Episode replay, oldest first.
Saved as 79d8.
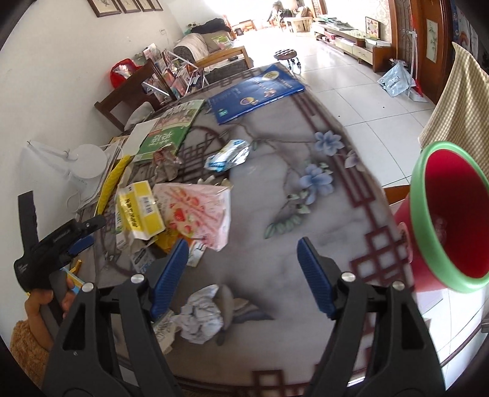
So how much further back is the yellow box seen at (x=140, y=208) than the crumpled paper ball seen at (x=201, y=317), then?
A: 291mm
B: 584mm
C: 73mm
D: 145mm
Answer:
C
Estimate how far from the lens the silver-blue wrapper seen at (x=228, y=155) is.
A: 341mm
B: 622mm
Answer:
A
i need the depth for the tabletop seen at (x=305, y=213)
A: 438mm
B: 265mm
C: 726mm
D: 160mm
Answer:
B
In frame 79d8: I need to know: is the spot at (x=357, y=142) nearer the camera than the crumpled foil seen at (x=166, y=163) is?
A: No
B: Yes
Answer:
A
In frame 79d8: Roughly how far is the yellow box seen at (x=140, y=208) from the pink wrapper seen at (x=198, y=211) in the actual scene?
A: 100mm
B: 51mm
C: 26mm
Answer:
A
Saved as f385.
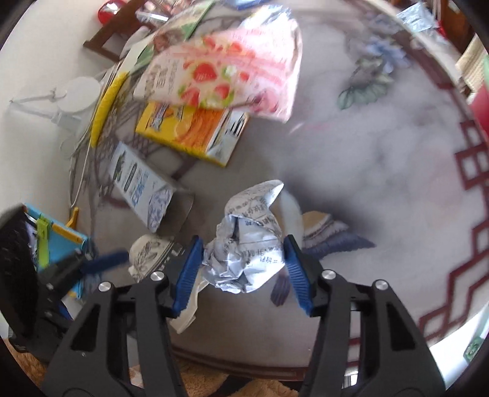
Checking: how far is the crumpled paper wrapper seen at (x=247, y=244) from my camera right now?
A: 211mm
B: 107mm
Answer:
B
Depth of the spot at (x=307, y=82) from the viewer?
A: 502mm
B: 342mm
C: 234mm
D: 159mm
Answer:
D
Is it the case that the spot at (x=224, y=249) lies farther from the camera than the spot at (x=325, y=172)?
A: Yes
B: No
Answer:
B
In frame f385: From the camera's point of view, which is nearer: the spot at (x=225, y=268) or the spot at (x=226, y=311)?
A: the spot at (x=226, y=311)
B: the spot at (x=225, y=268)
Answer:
B
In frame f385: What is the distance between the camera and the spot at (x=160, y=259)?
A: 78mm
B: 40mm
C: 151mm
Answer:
C
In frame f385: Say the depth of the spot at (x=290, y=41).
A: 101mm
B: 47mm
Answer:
A
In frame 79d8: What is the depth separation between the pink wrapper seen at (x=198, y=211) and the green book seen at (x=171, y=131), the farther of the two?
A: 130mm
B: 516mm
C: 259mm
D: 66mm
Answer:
C
